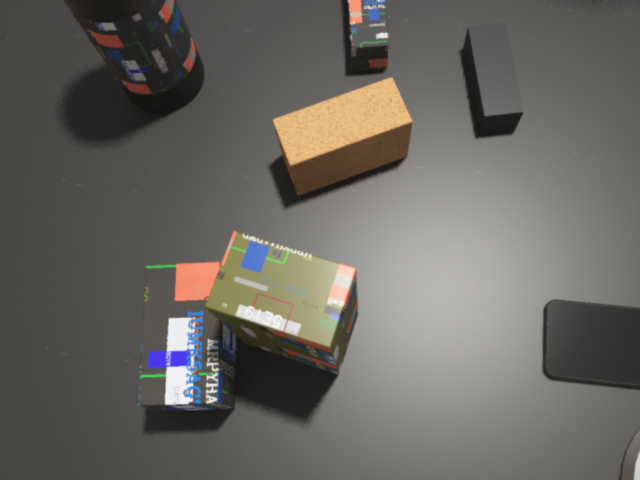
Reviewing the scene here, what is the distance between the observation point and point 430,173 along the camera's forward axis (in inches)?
25.70

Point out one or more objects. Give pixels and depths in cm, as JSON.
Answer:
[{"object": "box", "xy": [286, 301], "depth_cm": 45.3}]

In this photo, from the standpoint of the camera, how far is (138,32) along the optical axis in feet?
1.855

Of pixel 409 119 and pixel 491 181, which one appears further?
pixel 491 181

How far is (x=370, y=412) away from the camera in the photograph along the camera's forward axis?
0.587 meters

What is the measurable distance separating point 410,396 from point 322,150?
0.234 metres

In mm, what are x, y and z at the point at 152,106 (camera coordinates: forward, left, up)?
(679, 173, 138)

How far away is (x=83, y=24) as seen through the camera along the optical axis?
56.0 centimetres

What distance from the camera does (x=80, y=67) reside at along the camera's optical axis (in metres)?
0.717

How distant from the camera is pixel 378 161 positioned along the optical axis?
64.5 centimetres

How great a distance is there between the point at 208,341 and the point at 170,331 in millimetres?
34

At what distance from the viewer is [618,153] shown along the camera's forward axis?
64.7cm

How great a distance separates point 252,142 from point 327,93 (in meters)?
0.095

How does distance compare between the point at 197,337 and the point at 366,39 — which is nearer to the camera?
the point at 197,337

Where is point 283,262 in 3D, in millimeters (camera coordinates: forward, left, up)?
(462, 26, -16)

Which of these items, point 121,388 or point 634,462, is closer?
point 634,462

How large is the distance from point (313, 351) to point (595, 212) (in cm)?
32.2

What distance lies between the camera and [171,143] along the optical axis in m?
0.681
